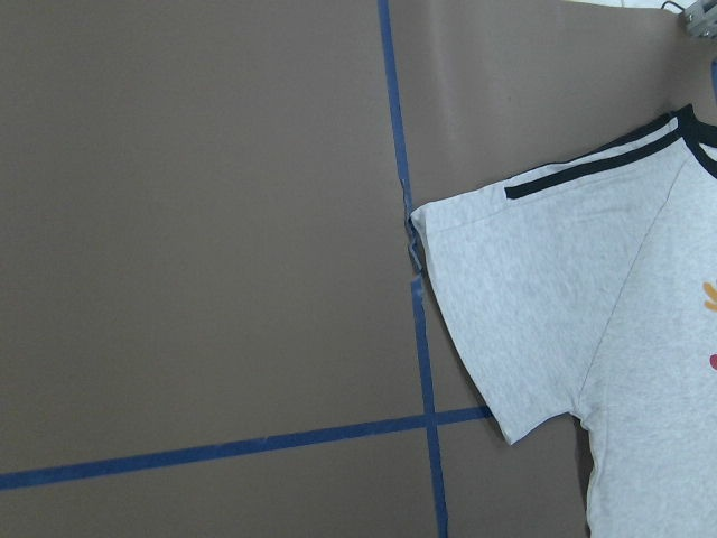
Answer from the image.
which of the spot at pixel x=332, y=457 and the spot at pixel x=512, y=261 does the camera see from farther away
Probably the spot at pixel x=512, y=261.

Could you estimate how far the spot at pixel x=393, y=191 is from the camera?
That's 0.457 m.

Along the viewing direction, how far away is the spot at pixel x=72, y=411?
Maybe 0.357 m.

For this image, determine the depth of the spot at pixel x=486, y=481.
Somewhere near 0.428 m.

